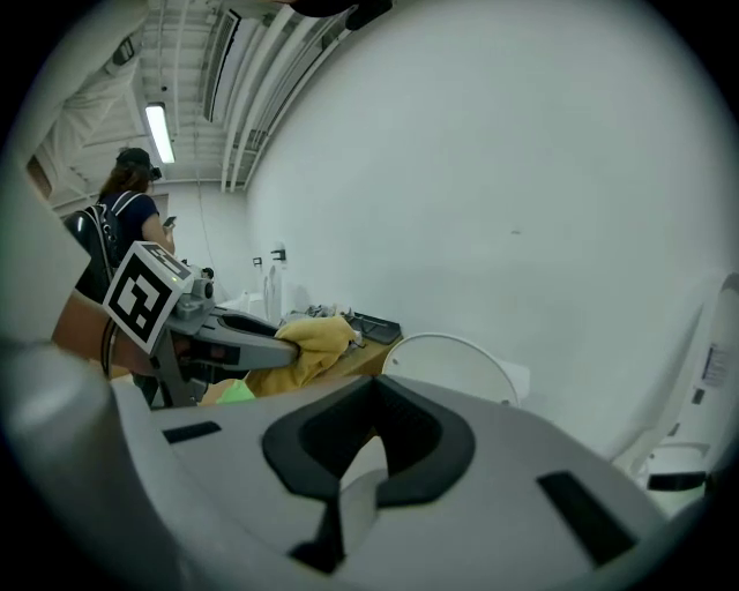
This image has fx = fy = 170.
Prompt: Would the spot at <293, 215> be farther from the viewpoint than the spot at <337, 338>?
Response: Yes.

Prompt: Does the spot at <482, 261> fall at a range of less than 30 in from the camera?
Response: Yes.

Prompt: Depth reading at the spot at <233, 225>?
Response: Roughly 109.2 in.

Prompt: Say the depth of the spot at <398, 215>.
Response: The depth is 24.0 in.

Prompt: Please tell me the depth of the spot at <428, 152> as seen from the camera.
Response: Approximately 18.7 in.

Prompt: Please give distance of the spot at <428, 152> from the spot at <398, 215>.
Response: That's roughly 9.5 in.

